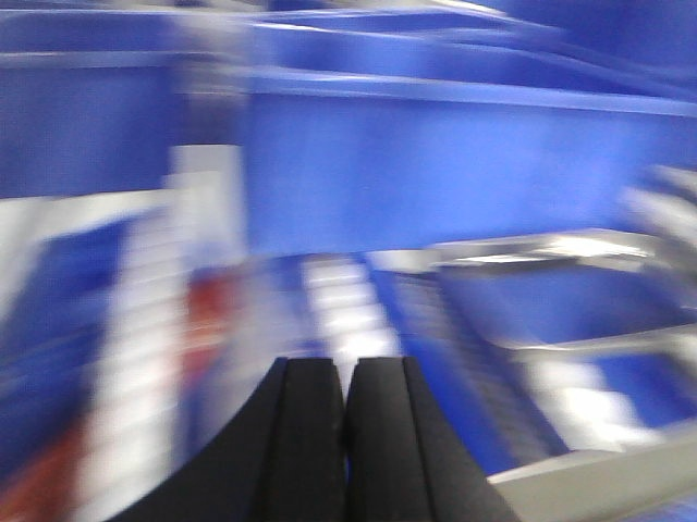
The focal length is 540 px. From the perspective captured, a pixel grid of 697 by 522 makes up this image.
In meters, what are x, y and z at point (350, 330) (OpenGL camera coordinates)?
(0.012, -0.080, -0.458)

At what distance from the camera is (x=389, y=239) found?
0.516m

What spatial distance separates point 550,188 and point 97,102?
1.540 ft

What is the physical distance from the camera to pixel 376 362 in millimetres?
110

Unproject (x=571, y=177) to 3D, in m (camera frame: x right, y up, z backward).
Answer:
(0.238, 0.059, -0.552)

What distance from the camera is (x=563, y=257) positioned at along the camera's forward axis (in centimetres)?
56.0

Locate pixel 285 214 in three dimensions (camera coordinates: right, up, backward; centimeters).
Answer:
(-4.4, 1.8, -47.1)

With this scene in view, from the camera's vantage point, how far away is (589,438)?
345mm

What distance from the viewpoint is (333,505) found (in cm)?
7.2

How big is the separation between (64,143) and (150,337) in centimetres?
27.9

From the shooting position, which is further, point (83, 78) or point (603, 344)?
point (83, 78)

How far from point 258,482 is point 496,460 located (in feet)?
0.979

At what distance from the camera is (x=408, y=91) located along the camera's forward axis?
44.3 centimetres

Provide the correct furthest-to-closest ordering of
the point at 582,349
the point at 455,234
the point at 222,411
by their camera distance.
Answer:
the point at 455,234 > the point at 582,349 > the point at 222,411

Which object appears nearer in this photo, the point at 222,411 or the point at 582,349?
the point at 222,411

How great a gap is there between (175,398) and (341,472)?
292 millimetres

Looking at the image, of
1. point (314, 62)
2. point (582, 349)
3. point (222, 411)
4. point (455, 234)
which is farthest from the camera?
point (314, 62)

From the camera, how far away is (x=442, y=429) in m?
0.090

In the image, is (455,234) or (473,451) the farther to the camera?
(455,234)

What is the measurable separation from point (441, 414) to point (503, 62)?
77.6 cm

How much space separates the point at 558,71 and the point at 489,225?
0.310m

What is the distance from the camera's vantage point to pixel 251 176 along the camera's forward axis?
445 mm

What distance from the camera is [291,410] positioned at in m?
0.094
